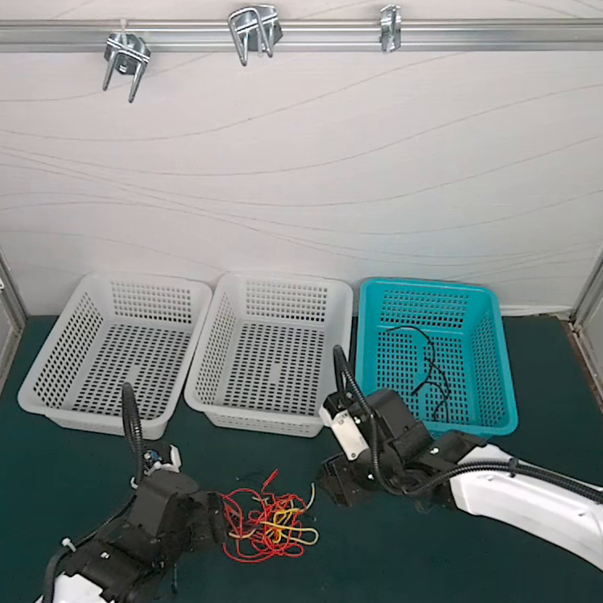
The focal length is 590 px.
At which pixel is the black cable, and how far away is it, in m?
(434, 367), 1.159 m
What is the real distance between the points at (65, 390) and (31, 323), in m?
0.250
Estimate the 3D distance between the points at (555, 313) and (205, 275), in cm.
75.6
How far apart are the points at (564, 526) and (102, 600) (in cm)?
43.2
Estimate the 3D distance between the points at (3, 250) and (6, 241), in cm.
2.8
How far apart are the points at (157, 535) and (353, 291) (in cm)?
67.3
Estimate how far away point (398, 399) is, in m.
0.694
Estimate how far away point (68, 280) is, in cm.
118.1
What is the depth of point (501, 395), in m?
1.009
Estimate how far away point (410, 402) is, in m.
1.107
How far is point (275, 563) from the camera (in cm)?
89.8
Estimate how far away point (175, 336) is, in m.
1.206
